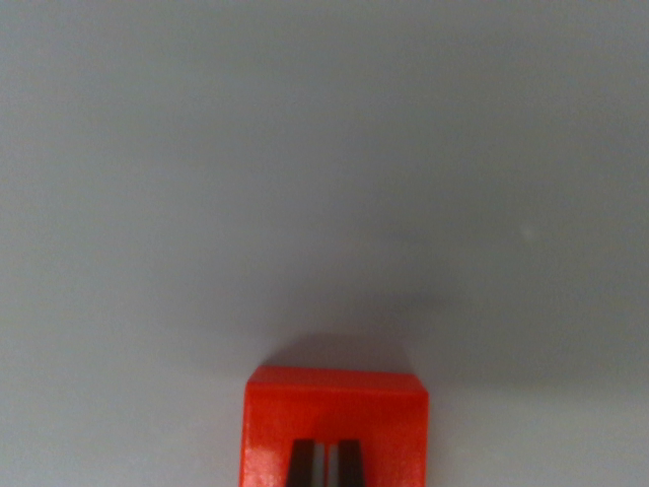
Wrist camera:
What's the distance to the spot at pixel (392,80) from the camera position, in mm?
approximately 167 mm
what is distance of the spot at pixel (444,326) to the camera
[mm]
approximately 167 mm
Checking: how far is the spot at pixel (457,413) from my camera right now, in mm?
approximately 168 mm
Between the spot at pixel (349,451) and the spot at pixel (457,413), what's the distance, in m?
approximately 0.041 m
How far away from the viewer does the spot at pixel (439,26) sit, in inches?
approximately 6.5 in
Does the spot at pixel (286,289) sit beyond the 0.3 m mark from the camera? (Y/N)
N
